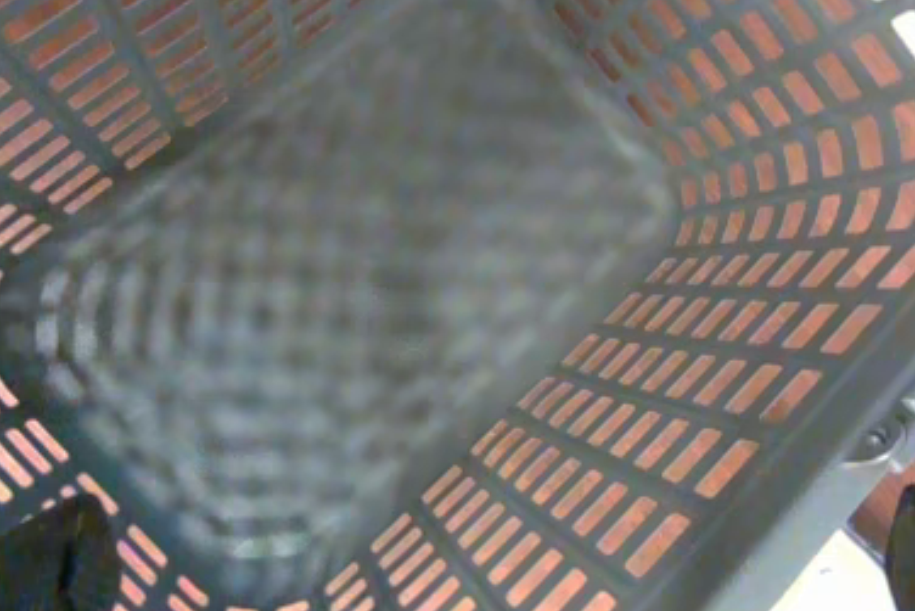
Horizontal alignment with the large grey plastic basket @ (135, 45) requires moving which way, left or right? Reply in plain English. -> With the gripper as reference, the large grey plastic basket @ (135, 45) sits to the left.
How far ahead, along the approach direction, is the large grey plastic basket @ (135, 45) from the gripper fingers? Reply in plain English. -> Along where the gripper points, the separation between its tips and the large grey plastic basket @ (135, 45) is 24.1 cm.
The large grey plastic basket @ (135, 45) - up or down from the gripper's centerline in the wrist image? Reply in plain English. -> Judging by the wrist camera, the tool tip reaches alignment with the large grey plastic basket @ (135, 45) by moving up.
